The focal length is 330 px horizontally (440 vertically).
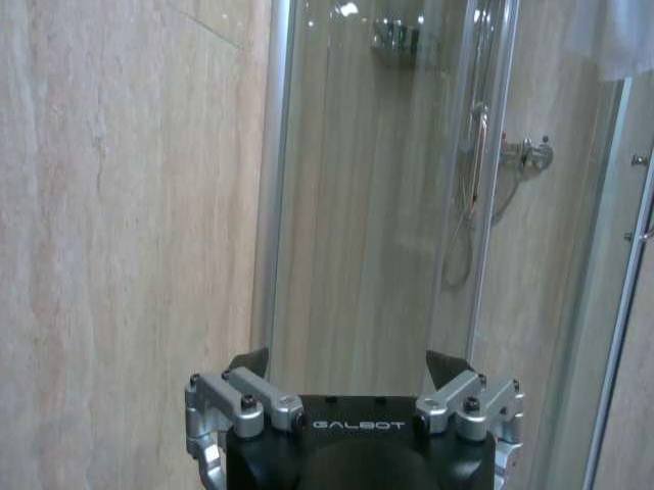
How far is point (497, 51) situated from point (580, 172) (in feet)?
2.67

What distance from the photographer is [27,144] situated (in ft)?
1.11

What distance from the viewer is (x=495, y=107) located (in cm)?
59.6

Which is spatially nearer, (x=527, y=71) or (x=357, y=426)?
(x=357, y=426)

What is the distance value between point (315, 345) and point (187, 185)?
0.35m

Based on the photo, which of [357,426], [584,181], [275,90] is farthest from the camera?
[584,181]

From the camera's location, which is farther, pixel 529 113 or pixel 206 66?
pixel 529 113

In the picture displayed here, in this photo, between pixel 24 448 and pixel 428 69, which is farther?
pixel 428 69

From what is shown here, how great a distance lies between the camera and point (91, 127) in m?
0.39

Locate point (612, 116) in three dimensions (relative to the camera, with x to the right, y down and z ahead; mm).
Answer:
(854, -303, 1026)

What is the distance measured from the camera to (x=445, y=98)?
59.7 centimetres

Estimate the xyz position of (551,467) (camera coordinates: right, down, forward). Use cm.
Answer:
(79.5, 60.0, 122.1)

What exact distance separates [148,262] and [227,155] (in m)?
0.20

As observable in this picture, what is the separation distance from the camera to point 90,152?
1.281 feet

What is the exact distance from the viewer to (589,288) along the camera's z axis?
41.99 inches

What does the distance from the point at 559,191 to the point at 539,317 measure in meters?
0.35

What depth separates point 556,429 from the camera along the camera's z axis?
1.19 metres

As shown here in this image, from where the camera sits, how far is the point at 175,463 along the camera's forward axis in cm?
57.0

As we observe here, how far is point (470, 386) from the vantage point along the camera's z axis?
137 mm

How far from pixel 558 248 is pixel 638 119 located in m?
0.38

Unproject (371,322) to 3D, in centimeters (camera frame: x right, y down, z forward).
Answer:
(7.5, 10.9, 66.4)

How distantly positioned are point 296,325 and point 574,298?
0.97m

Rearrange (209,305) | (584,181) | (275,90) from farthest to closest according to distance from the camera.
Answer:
(584,181)
(275,90)
(209,305)
